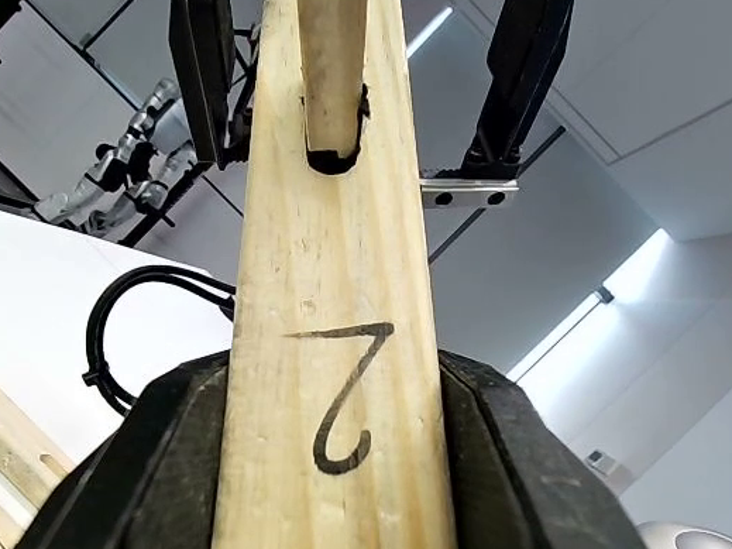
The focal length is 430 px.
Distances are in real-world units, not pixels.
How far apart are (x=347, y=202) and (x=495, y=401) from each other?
5.1 cm

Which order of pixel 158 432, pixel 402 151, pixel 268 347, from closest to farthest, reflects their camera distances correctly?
1. pixel 158 432
2. pixel 268 347
3. pixel 402 151

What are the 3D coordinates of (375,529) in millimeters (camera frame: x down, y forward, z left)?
(39, 62, -2)

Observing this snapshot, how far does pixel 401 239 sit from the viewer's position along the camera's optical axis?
3.59 inches

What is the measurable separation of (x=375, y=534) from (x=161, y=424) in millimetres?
36

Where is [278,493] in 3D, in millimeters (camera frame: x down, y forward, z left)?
(35, 64, 14)

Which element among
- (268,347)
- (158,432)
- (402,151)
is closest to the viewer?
(158,432)

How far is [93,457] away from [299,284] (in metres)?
0.045

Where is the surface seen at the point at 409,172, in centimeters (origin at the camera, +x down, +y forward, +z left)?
(-2.2, 10.0, -1.0)

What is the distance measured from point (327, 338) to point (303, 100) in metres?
0.057

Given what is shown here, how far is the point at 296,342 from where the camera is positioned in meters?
0.078

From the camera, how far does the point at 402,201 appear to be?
0.095 meters

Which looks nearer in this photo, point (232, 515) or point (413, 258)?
point (232, 515)

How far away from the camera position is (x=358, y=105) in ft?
0.311

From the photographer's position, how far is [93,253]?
768 millimetres

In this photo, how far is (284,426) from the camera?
0.070 metres

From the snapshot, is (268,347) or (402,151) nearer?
(268,347)

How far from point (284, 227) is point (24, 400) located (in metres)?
0.411

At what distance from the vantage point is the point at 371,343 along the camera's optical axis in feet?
0.258

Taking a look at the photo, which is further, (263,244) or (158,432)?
(263,244)

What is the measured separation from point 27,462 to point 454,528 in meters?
0.357

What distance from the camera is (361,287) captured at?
85mm

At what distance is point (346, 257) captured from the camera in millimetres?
88
